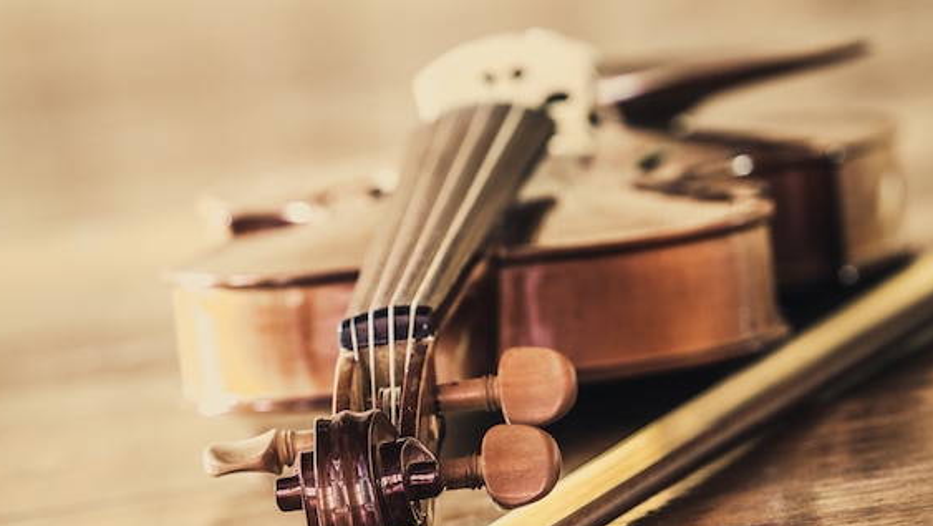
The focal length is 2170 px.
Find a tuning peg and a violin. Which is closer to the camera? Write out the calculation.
Tuning peg: at (496, 468), depth ≈ 48.5 cm
Violin: at (509, 284), depth ≈ 64.1 cm
Compare the depths: 48.5 < 64.1
Closer to the camera: tuning peg
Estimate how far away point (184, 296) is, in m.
0.673
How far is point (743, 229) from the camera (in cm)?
66.2
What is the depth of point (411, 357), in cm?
52.0
